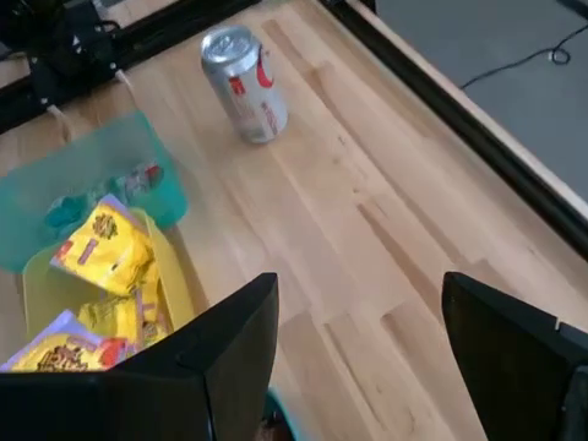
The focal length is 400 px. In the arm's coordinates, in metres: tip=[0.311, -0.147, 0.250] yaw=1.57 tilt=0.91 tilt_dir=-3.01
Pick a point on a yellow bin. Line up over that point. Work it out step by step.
Yellow bin: at (58, 292)
Where the gripper would land: (396, 400)
Error right in the image: about -0.318 m
Error up in the image: about 0.097 m
Image right, in the arm's axes = (cos(yaw), sin(yaw)) = (cos(1.57), sin(1.57)) = (0.001, 1.000)
Image up, in the arm's axes = (-sin(yaw), cos(yaw)) = (-1.000, 0.001)
Move = error right * image right + error up * image up = -0.318 * (0.001, 1.000) + 0.097 * (-1.000, 0.001) = (-0.097, -0.318) m
Target = tip + move = (0.311, -0.147) + (-0.097, -0.318) = (0.214, -0.465) m
Length of the move = sqrt((-0.097)^2 + (-0.318)^2) = 0.332 m
Lined up to begin with (within 0.02 m)? 0.332 >= 0.02, so no
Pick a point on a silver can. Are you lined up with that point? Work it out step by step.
Silver can: at (235, 65)
Where the gripper would land: (396, 400)
Error right in the image: about -0.126 m
Error up in the image: about 0.287 m
Image right, in the arm's axes = (cos(yaw), sin(yaw)) = (cos(1.57), sin(1.57)) = (0.001, 1.000)
Image up, in the arm's axes = (-sin(yaw), cos(yaw)) = (-1.000, 0.001)
Move = error right * image right + error up * image up = -0.126 * (0.001, 1.000) + 0.287 * (-1.000, 0.001) = (-0.287, -0.126) m
Target = tip + move = (0.311, -0.147) + (-0.287, -0.126) = (0.024, -0.273) m
Length of the move = sqrt((-0.287)^2 + (-0.126)^2) = 0.313 m
Lined up (within 0.02 m)? 0.313 >= 0.02, so no
